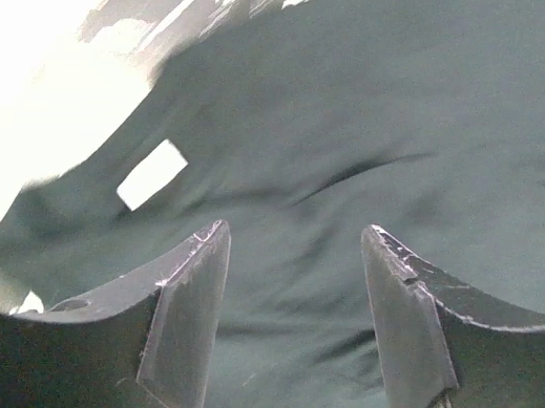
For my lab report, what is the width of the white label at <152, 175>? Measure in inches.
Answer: roughly 1 inch
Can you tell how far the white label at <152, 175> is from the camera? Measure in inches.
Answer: roughly 11 inches
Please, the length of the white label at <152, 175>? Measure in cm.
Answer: roughly 5 centimeters
